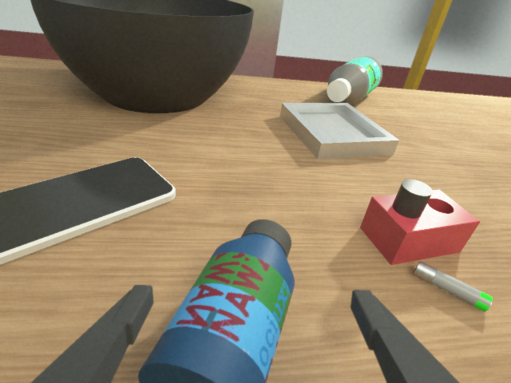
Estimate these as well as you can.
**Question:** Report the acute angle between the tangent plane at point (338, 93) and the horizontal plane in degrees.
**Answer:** 90

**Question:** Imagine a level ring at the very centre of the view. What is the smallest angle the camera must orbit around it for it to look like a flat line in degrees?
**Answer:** 34

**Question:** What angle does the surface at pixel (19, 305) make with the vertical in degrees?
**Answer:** 90

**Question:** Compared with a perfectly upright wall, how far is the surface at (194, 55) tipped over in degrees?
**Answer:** 16

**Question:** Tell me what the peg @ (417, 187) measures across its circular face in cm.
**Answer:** 2

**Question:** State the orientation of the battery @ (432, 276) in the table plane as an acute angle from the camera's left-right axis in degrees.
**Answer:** 37

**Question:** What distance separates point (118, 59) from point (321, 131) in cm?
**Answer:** 23

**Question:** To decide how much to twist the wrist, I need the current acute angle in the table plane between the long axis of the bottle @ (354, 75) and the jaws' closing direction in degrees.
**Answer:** 58

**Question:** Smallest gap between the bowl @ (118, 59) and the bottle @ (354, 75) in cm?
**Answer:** 13

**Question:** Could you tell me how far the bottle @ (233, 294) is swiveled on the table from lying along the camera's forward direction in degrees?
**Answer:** 14

